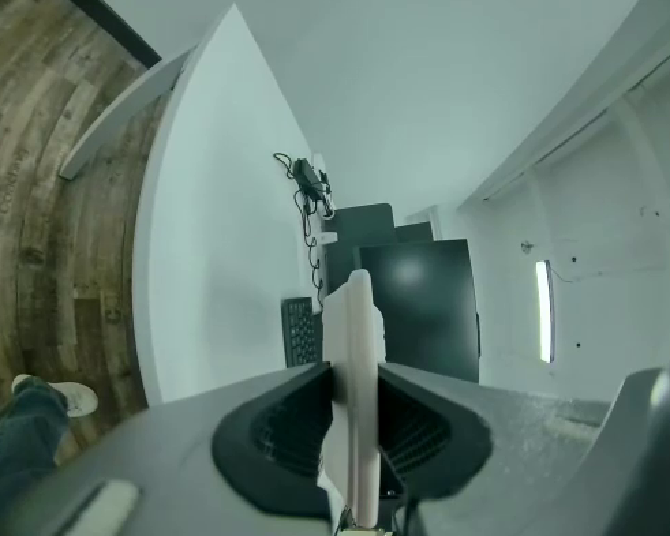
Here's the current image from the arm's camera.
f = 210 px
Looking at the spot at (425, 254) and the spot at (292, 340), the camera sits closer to the spot at (292, 340).
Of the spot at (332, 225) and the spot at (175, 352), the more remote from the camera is the spot at (332, 225).
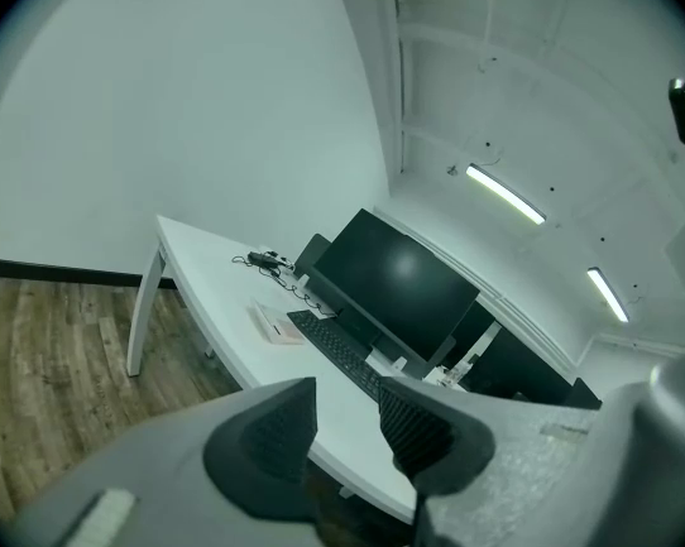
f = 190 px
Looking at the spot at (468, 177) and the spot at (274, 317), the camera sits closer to the spot at (274, 317).
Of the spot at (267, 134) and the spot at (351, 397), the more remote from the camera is the spot at (267, 134).
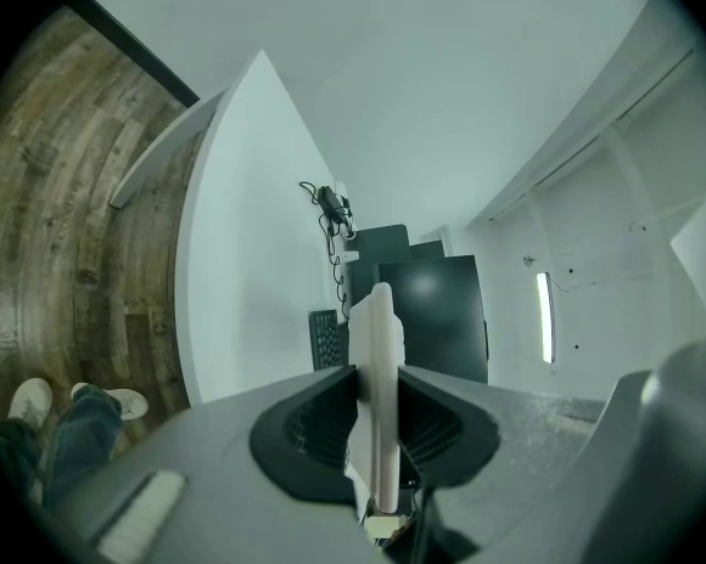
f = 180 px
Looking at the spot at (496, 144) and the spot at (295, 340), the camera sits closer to the spot at (295, 340).
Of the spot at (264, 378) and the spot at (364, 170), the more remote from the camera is the spot at (364, 170).
